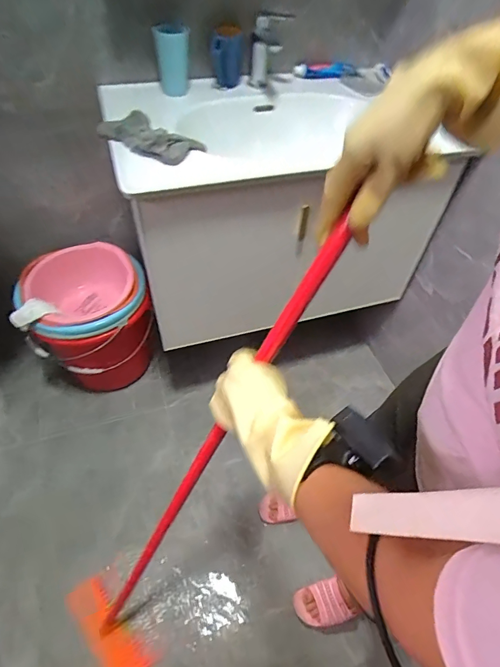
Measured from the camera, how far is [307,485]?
32.4 cm

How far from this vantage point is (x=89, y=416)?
1284mm

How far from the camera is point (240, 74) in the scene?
3.405 ft

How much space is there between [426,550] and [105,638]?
1.002 m

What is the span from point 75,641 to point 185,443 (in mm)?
555

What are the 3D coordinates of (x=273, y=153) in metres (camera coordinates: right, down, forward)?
(0.069, -0.527, 1.137)

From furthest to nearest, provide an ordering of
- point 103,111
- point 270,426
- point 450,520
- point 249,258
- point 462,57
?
point 103,111 → point 249,258 → point 270,426 → point 462,57 → point 450,520

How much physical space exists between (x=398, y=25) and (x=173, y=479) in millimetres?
1509

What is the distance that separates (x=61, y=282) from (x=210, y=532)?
0.858 meters

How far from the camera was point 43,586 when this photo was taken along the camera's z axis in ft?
3.355

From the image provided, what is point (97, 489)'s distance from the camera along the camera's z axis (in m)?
1.139

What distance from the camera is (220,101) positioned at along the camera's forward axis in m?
0.992

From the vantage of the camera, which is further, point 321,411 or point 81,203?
point 321,411

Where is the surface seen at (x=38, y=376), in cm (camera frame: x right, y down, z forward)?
(-72.2, 14.8, 132.4)

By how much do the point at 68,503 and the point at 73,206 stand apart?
0.854m

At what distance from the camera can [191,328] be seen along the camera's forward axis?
1.054 m

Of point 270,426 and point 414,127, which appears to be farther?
point 270,426

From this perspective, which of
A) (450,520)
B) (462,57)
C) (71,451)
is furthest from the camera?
(71,451)

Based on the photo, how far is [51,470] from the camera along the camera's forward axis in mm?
1142

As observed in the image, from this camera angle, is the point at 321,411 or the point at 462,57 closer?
the point at 462,57

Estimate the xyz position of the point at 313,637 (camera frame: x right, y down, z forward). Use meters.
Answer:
(0.154, 0.739, 0.944)

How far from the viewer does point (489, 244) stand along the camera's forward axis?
0.977 m

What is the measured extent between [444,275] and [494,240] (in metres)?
0.153
